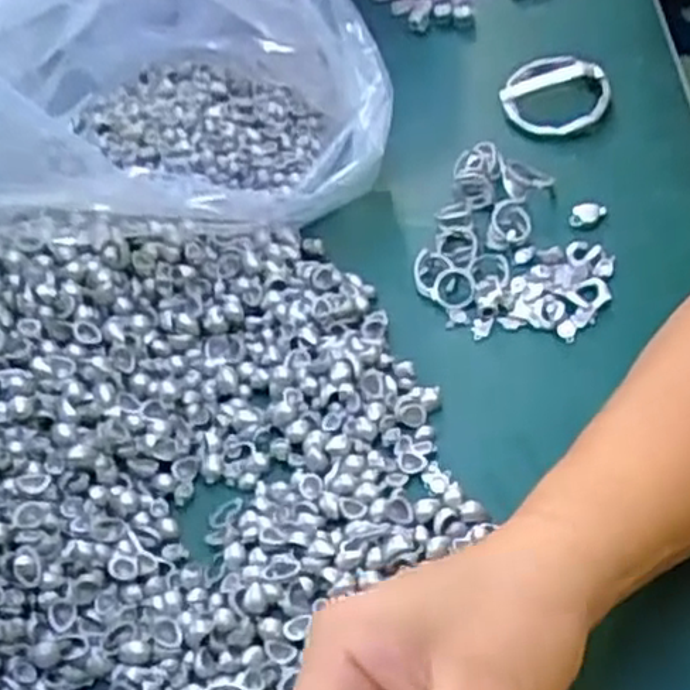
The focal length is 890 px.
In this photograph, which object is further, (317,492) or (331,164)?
(331,164)

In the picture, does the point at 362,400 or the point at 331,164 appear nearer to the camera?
the point at 362,400

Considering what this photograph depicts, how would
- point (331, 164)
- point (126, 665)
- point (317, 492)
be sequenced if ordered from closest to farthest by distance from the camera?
1. point (126, 665)
2. point (317, 492)
3. point (331, 164)

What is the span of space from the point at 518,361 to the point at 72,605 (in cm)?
21.5

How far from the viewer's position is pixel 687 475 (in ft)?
0.888

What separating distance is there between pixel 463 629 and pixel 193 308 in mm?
258

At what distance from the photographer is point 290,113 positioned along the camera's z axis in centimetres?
53.0

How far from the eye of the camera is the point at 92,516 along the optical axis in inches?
14.72

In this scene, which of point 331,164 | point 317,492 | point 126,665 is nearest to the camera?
point 126,665

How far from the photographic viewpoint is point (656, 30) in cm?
53.3

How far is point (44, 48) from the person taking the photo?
48.8 cm

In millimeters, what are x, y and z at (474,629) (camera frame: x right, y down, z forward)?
(34, 75, 224)

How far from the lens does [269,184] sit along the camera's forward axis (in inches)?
19.21

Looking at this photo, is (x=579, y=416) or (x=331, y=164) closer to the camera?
(x=579, y=416)

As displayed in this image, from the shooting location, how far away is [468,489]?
36.1 cm

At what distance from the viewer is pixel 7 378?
39.5 centimetres

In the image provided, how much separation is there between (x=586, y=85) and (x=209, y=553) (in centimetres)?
32.6

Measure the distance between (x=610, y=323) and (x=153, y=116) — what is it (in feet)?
0.859

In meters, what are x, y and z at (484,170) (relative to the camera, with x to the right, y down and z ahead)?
(0.074, -0.086, 0.482)

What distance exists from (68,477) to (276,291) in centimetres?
13.0

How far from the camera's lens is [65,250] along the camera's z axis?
0.442 meters

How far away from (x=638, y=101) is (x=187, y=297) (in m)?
0.262

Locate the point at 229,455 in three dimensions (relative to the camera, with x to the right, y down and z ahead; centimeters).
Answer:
(-4.9, 5.1, 40.2)
